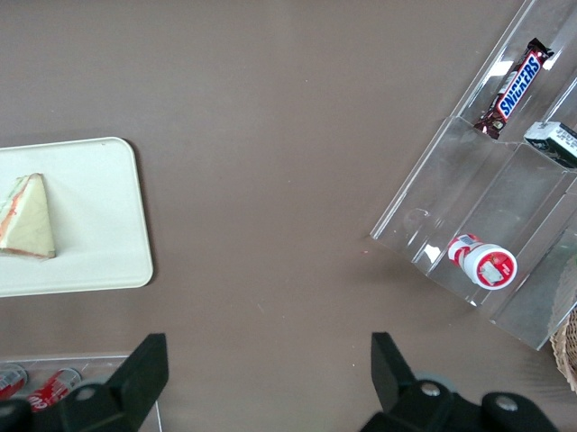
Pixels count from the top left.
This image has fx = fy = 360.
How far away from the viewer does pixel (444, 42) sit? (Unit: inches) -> 21.3 in
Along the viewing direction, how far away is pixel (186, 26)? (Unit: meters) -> 0.559 m
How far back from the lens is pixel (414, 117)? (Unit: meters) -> 0.561 m
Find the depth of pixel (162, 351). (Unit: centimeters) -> 13.7 cm
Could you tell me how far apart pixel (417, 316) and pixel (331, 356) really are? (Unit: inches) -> 6.6 in
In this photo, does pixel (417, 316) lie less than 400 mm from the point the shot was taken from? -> No
